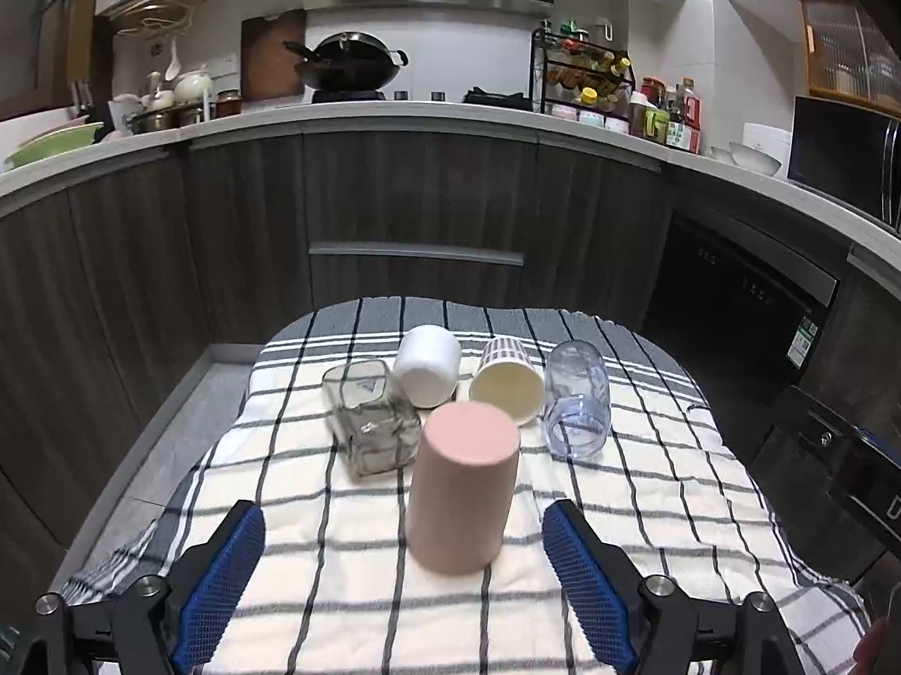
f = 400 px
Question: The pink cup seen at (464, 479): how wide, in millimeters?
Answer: I'd estimate 62mm.

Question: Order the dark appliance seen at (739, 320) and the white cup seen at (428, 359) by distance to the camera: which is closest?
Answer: The white cup, it seems.

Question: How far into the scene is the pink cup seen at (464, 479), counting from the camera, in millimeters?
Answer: Its depth is about 216mm.

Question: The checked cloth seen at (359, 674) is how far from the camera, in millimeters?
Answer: 203mm or so.

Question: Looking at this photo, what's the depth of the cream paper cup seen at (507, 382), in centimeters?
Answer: I'd estimate 37.1cm.

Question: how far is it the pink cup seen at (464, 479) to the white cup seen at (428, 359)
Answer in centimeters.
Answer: The distance is about 18.2cm.

